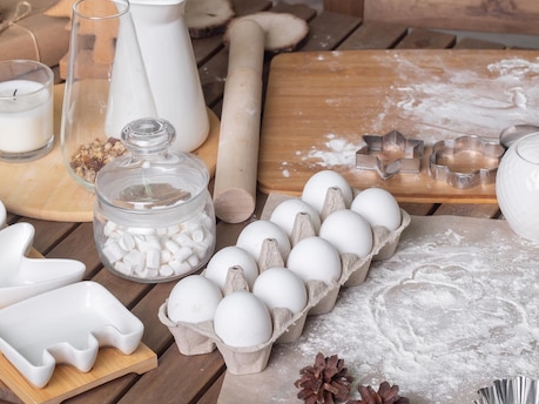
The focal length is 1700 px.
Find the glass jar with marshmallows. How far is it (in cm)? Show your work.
Pixel: (153, 208)
Edge pixels: (148, 119), (157, 281)
Apparent size = √((157 − 148)² + (281 − 119)²) = 162 px
Physical size ≈ 14.4 cm
Depth = focal length × physical size / apparent size = 1700 × 14.4 / 162 = 151.1 cm
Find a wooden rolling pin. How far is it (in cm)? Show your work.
Pixel: (246, 107)
Edge pixels: (224, 220), (264, 13)
Apparent size = √((264 − 224)² + (220 − 13)²) = 211 px
Physical size ≈ 21.1 cm
Depth = focal length × physical size / apparent size = 1700 × 21.1 / 211 = 170.0 cm
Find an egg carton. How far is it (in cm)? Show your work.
Pixel: (281, 315)
Edge pixels: (184, 355), (405, 211)
Apparent size = √((405 − 184)² + (355 − 211)²) = 264 px
Physical size ≈ 22.1 cm
Depth = focal length × physical size / apparent size = 1700 × 22.1 / 264 = 142.3 cm
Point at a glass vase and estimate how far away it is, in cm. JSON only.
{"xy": [101, 86], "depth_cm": 163.1}
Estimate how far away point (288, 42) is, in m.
1.904
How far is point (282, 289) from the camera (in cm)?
140.8
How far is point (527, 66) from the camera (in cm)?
181.1
